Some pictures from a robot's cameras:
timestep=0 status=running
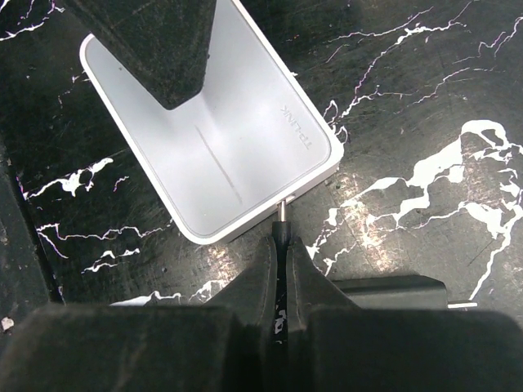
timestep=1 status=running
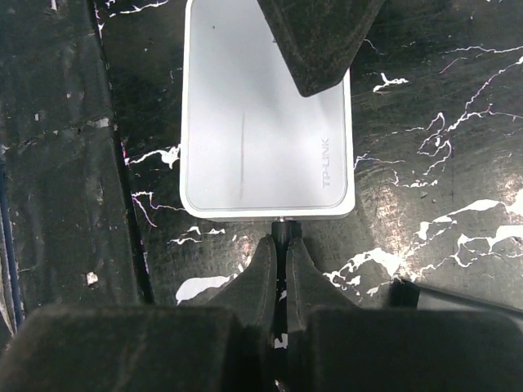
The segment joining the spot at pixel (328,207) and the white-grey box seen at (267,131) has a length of 3.9 centimeters.
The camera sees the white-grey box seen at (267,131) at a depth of 14.2 centimeters.
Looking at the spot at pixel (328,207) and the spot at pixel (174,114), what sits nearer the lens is the spot at pixel (328,207).
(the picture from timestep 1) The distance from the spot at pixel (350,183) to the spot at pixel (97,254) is 12.6 centimeters.
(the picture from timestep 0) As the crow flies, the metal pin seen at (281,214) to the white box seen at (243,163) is 2.5 centimeters.
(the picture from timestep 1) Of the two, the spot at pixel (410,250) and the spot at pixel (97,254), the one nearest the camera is the spot at pixel (410,250).
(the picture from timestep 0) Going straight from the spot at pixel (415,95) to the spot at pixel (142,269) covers 14.8 centimeters.
